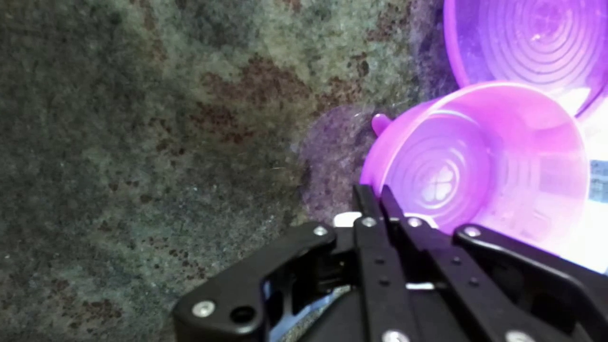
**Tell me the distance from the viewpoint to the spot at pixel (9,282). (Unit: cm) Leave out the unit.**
18.4

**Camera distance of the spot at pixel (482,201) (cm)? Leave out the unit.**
21.6

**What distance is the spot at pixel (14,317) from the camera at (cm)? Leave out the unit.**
18.6

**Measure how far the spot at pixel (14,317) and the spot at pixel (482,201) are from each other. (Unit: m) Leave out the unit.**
0.273

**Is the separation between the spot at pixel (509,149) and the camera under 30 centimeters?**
yes

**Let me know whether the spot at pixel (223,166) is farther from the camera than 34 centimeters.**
no

